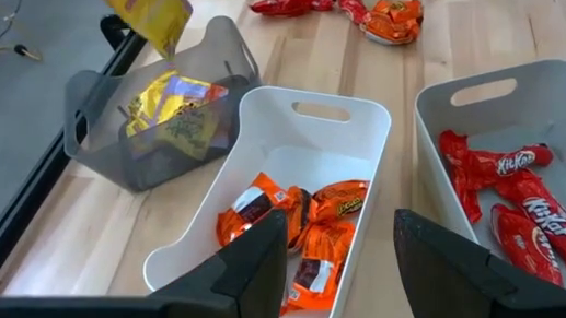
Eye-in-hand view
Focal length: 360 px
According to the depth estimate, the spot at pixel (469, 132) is 12.9 inches from the camera.
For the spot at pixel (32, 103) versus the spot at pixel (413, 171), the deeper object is the spot at pixel (32, 103).
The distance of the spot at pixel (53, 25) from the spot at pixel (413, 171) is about 116.4 inches.
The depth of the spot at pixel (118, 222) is 15.0 inches.
